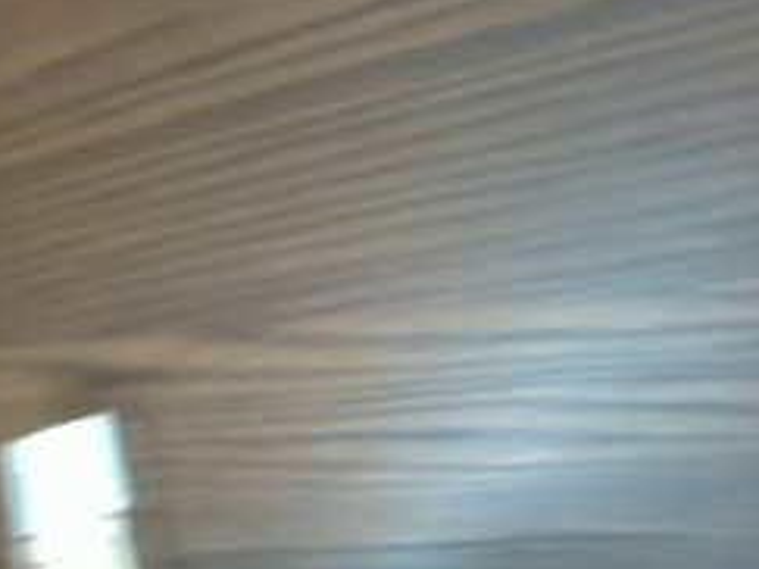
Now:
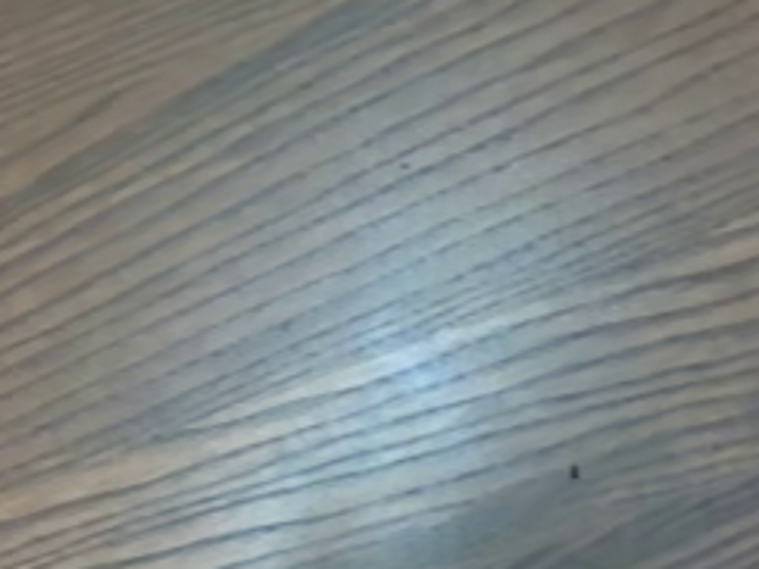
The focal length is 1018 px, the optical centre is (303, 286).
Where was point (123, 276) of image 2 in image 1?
[642, 123]
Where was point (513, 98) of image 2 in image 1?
out of view
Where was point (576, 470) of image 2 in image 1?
out of view
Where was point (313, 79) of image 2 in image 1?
out of view
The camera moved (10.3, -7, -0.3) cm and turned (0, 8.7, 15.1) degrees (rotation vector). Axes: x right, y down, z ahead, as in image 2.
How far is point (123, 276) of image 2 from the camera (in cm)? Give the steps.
In image 1: (642, 123)
Lens distortion: small
Corrected for the turn = (642, 123) rotated by (0, -8.7, -15.1) degrees = (428, 69)
Disparity in x = 428 - 123 = 305 px
Pixels from centre = 428 - 303 = 125 px
Depth = (focal length * move right - pixels from centre * move ahead) / disparity = (1018 * 10.3 - 125 * (-0.3)) / 305 = (10485.4 - (-37.5)) / 305 = 10522.9 / 305 = 34.5 cm
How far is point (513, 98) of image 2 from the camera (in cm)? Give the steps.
In image 1: out of view, so can't triangulate
Depth: about 33.7 cm
